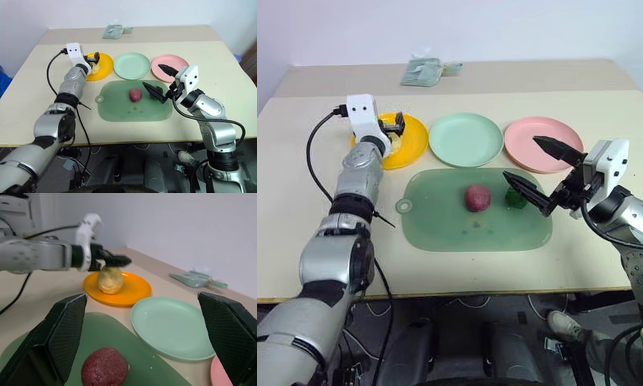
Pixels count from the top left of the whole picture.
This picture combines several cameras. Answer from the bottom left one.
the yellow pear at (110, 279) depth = 41 cm
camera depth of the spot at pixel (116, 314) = 37 cm
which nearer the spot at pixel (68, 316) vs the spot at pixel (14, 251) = the spot at pixel (68, 316)
